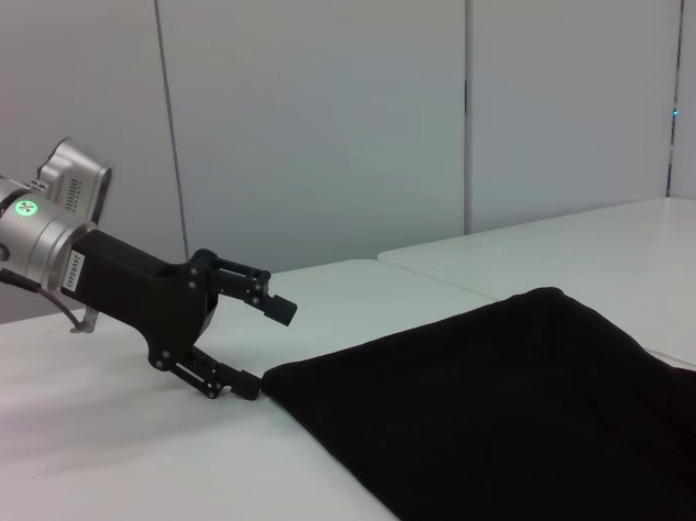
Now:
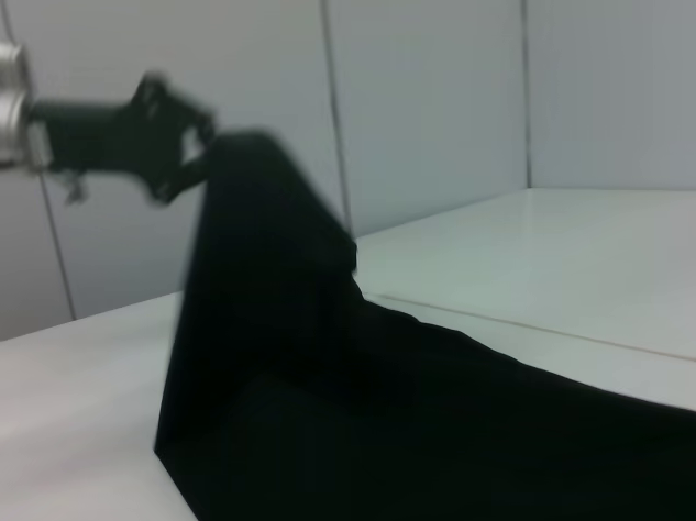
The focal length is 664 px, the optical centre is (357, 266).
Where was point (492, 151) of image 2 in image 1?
[632, 153]
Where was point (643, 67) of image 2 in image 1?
out of view
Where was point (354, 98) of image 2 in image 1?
[489, 86]
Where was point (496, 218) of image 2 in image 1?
[630, 227]
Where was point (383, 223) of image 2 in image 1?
[503, 220]
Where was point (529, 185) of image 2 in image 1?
[667, 192]
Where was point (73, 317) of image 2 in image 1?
hidden
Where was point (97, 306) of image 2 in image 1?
hidden
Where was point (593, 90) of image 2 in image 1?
out of view
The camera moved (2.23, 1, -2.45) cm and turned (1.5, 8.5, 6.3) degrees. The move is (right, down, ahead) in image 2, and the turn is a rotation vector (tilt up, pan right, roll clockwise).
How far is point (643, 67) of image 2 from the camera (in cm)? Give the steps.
Match in image 1: out of view, so can't triangulate
Depth ~ 100.2 cm
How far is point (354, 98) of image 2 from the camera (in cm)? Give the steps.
Match in image 1: (489, 86)
Lens distortion: small
With the camera's turn undone = (489, 86) rotated by (-1.5, -8.5, -6.3) degrees = (369, 100)
Parallax in x = 369 - 354 = 15 px
Pixels from centre = 369 - 357 = 12 px
Depth = (focal length * move right - pixels from centre * move ahead) / parallax = (664 * 2.23 - 12 * (-2.45)) / 15 = (1480.72 - (-29.4)) / 15 = 1510.12 / 15 = 100.7 cm
